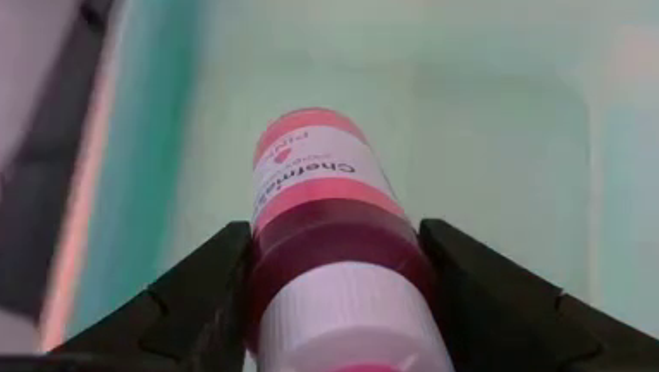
* **depth of the white shoulder near (336, 279):** 8 cm
* **farther target (pixel (479, 126), pixel (443, 317)):** Pixel (479, 126)
* **pixel (322, 200) depth estimate:** 10 cm
* **3D distance between the white shoulder near (336, 279) and pixel (479, 126):** 16 cm
